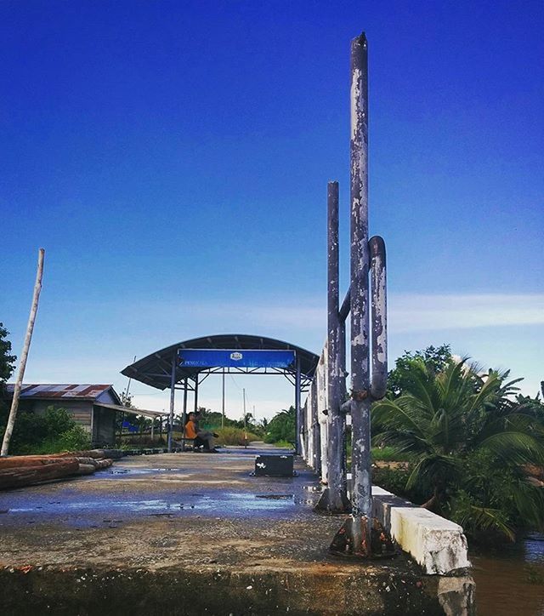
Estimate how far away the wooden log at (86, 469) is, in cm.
899.6
